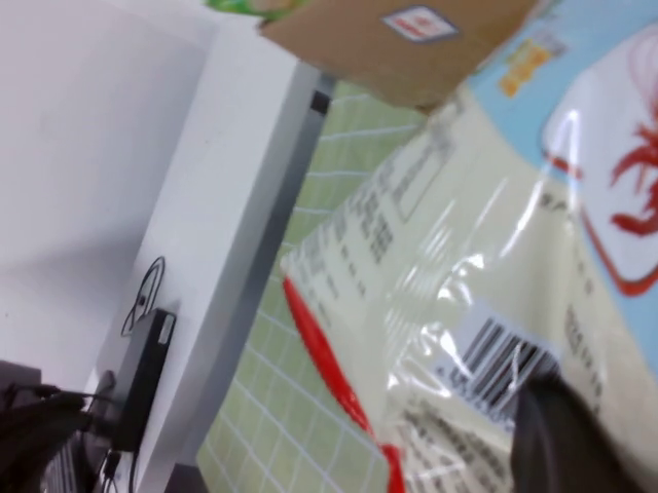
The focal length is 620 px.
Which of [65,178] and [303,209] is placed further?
[65,178]

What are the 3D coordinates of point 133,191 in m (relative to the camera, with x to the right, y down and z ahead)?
(-0.422, -0.150, 1.365)

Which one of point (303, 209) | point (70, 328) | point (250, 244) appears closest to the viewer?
point (303, 209)

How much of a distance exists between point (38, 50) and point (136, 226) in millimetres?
397

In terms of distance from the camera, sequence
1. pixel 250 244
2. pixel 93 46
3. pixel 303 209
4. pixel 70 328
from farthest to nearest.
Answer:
1. pixel 70 328
2. pixel 93 46
3. pixel 250 244
4. pixel 303 209

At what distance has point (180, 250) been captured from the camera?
966 mm

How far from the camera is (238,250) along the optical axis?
2.488 feet

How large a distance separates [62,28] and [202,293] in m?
0.772

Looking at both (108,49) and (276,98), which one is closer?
(276,98)

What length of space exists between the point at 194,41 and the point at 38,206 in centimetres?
48.0

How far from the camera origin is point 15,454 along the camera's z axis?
36.1 cm

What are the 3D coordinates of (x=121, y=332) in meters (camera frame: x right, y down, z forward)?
(-0.359, 0.127, 1.100)

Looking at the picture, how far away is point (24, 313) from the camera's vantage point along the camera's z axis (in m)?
1.343

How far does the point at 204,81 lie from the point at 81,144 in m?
0.295

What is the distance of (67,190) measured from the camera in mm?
1317

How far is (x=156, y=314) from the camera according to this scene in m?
0.827

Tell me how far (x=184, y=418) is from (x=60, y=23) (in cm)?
90.4

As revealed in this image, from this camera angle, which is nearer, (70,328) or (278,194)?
(278,194)

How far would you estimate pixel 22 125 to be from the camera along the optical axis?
1.261 metres

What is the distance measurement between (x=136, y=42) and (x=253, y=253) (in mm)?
763

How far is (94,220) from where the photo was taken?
1350 millimetres

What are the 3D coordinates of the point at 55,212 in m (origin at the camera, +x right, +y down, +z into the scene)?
(-0.570, -0.101, 1.319)

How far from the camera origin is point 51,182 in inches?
51.28
